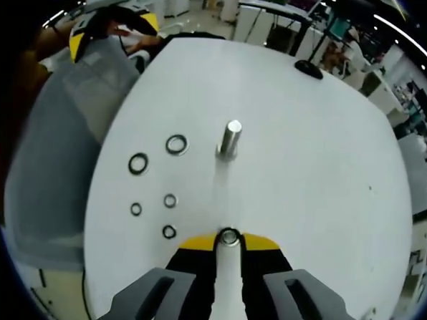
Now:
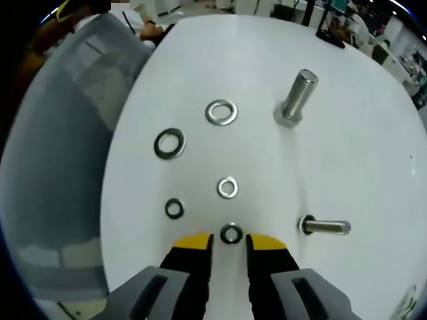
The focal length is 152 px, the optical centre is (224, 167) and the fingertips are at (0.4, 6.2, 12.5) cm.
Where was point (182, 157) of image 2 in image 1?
[146, 174]
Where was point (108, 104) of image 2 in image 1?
[98, 121]
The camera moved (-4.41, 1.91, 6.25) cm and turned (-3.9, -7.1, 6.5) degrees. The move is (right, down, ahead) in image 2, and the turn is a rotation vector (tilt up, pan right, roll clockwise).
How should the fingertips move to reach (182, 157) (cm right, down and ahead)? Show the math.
In image 1: (146, 174)
Lens distortion: too large to triangulate
Estimated depth: about 14.6 cm
Right of the camera: about -4.2 cm
Down from the camera: about -1.0 cm
From the fingertips = (right, down, depth) - fingertips = (-4.2, -1.0, 14.6) - (0.4, 6.2, 12.5) = (-4.6, -7.2, 2.1) cm
Would the fingertips close on that exact spot? no
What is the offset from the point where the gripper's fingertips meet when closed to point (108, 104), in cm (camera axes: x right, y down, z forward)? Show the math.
In image 1: (98, 121)
Lens distortion: too large to triangulate
Estimated depth: about 17.0 cm
Right of the camera: about -18.1 cm
Down from the camera: about -9.8 cm
From the fingertips = (right, down, depth) - fingertips = (-18.1, -9.8, 17.0) - (0.4, 6.2, 12.5) = (-18.5, -16.0, 4.5) cm
Would the fingertips close on that exact spot? no
